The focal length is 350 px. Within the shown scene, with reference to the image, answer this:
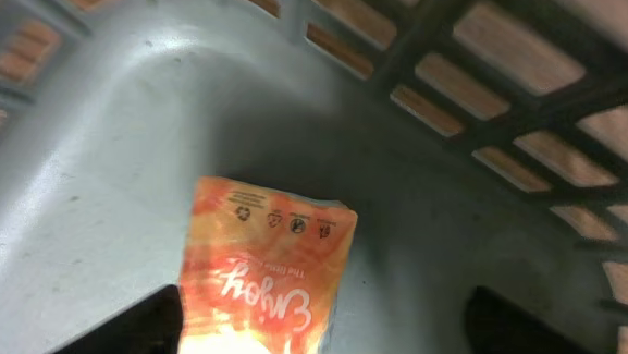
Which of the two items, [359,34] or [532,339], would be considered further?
[359,34]

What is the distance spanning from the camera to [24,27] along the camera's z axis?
0.339 feet

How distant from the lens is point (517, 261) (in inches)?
5.41

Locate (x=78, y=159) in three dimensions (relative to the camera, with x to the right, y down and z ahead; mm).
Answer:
(-88, -6, 133)

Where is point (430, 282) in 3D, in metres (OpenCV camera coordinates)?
(0.046, 0.041, 0.136)

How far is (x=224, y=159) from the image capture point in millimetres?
135

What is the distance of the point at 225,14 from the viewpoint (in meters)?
0.128

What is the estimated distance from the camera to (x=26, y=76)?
0.113 meters

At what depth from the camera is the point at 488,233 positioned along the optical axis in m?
0.137

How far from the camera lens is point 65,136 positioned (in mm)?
131

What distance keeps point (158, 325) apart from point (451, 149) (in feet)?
0.354

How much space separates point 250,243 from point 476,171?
0.087 m

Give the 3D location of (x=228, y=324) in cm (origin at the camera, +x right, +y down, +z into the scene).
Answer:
(-2.6, 4.5, 10.7)

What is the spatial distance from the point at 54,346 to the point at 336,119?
0.447 feet

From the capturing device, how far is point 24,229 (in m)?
0.132

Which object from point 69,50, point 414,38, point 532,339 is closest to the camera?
point 532,339

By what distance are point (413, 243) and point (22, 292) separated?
0.148 m

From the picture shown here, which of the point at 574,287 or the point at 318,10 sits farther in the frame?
the point at 574,287

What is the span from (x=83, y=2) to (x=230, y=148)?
6.4 cm

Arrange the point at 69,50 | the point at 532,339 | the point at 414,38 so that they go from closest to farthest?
the point at 532,339, the point at 414,38, the point at 69,50

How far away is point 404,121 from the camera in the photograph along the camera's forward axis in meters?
0.130

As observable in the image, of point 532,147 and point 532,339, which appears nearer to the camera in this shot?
point 532,339

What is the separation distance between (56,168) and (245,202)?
0.079m
